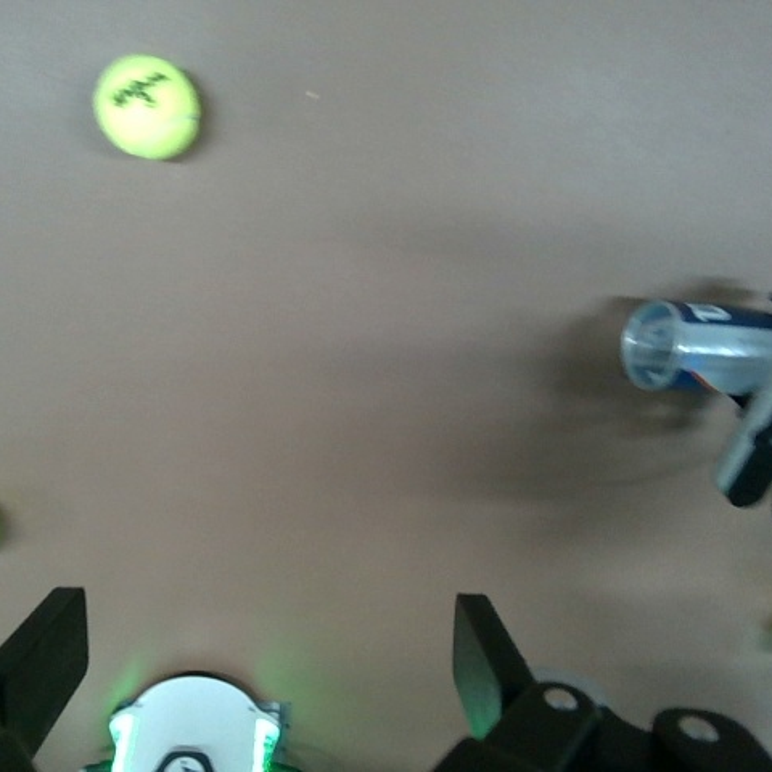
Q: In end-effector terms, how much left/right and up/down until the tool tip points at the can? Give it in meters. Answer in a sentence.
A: Move 0.302 meters to the right and 0.070 meters up.
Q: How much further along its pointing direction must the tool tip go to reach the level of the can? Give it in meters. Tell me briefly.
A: 0.307 meters more.
